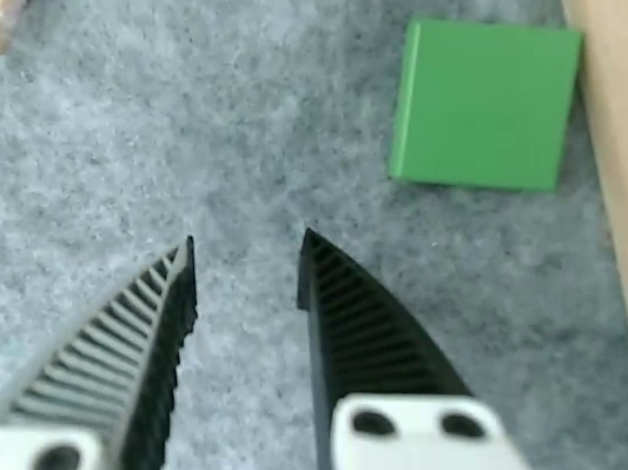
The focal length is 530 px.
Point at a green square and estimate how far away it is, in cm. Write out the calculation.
Position in the image: (484, 99)
Edges: (400, 98), (568, 111)
Size in the image = √((568 - 400)² + (111 - 98)²) = 169 px
True size ≈ 3.5 cm
Distance = focal length × true size / size in the image = 530 × 3.5 / 169 = 11.0 cm
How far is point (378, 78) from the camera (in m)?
0.13
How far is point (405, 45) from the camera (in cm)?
12.2
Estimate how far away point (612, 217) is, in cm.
12.3
